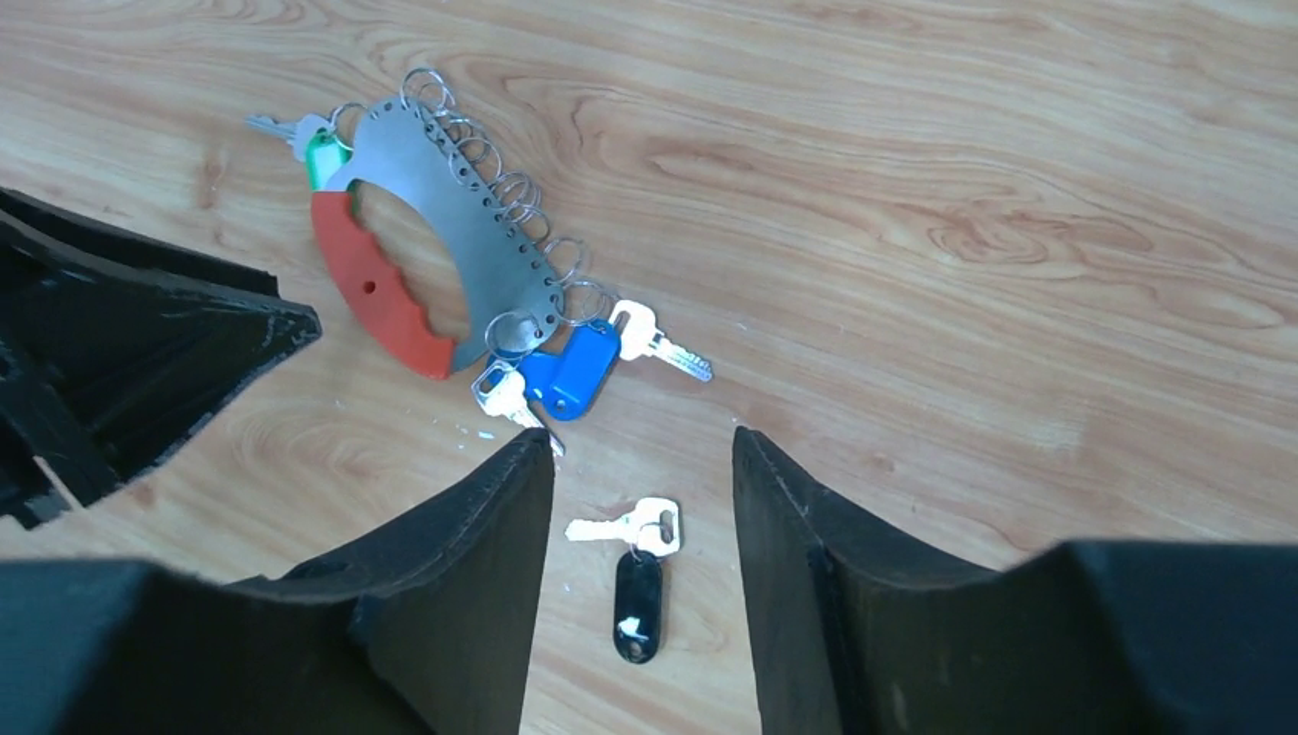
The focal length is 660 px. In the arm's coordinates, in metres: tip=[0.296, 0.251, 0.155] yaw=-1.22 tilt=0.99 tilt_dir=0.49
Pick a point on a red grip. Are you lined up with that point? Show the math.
Red grip: pixel (384, 307)
Going straight down, the gripper lands at: (697, 435)
Gap right in the image ≈ -0.149 m
Gap up in the image ≈ 0.062 m
Image right, in the arm's axes = (cos(yaw), sin(yaw)) = (cos(-1.22), sin(-1.22)) = (0.344, -0.939)
Image up, in the arm's axes = (-sin(yaw), cos(yaw)) = (0.939, 0.344)
Move = gap right × image right + gap up × image up = -0.149 × (0.344, -0.939) + 0.062 × (0.939, 0.344) = (0.007, 0.161) m
Goal = tip + move = (0.296, 0.251) + (0.007, 0.161) = (0.303, 0.412) m
Length of the move = √(0.007² + 0.161²) = 0.161 m
Lined up (within 0.02 m)? 0.161 ≥ 0.02, so no
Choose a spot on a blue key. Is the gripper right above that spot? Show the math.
Blue key: pixel (565, 375)
Going straight down, the gripper lands at: (697, 435)
Gap right in the image ≈ -0.057 m
Gap up in the image ≈ 0.026 m
Image right, in the arm's axes = (cos(yaw), sin(yaw)) = (cos(-1.22), sin(-1.22)) = (0.344, -0.939)
Image up, in the arm's axes = (-sin(yaw), cos(yaw)) = (0.939, 0.344)
Move = gap right × image right + gap up × image up = -0.057 × (0.344, -0.939) + 0.026 × (0.939, 0.344) = (0.005, 0.062) m
Goal = tip + move = (0.296, 0.251) + (0.005, 0.062) = (0.301, 0.313) m
Length of the move = √(0.005² + 0.062²) = 0.062 m
Lined up (within 0.02 m)? 0.062 ≥ 0.02, so no
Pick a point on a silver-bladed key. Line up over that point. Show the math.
Silver-bladed key: pixel (646, 340)
Going straight down, the gripper lands at: (697, 435)
Gap right in the image ≈ -0.022 m
Gap up in the image ≈ 0.042 m
Image right, in the arm's axes = (cos(yaw), sin(yaw)) = (cos(-1.22), sin(-1.22)) = (0.344, -0.939)
Image up, in the arm's axes = (-sin(yaw), cos(yaw)) = (0.939, 0.344)
Move = gap right × image right + gap up × image up = -0.022 × (0.344, -0.939) + 0.042 × (0.939, 0.344) = (0.032, 0.035) m
Goal = tip + move = (0.296, 0.251) + (0.032, 0.035) = (0.328, 0.286) m
Length of the move = √(0.032² + 0.035²) = 0.047 m
Lined up to begin with (within 0.02 m)? 0.047 ≥ 0.02, so no
